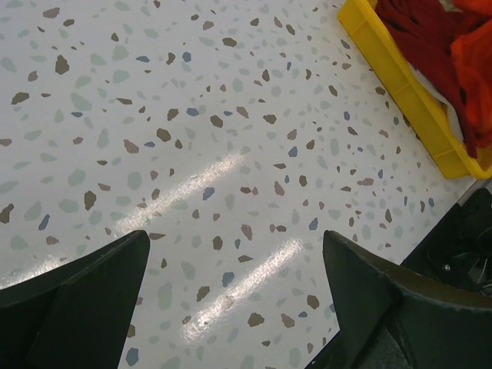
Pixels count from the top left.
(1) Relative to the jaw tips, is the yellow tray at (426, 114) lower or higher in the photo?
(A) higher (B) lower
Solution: (A)
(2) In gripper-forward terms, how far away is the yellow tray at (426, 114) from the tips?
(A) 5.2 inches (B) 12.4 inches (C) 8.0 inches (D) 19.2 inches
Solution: (B)
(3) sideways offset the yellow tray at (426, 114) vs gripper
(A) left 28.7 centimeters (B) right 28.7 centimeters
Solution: (B)
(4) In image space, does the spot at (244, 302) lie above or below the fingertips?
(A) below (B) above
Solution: (A)
